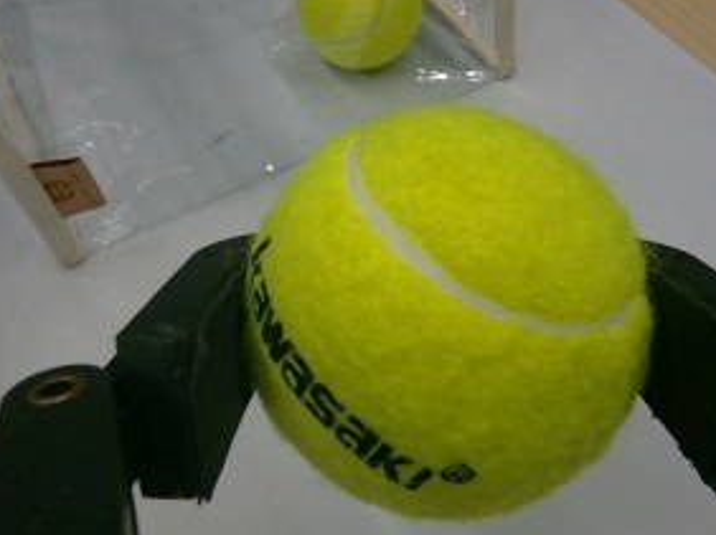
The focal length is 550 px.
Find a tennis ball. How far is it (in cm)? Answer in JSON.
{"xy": [448, 323], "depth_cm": 6.7}
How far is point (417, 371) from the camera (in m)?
0.067
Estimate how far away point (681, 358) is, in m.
0.080
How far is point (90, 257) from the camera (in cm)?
24.8
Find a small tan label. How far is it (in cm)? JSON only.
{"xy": [64, 173], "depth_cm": 20.8}
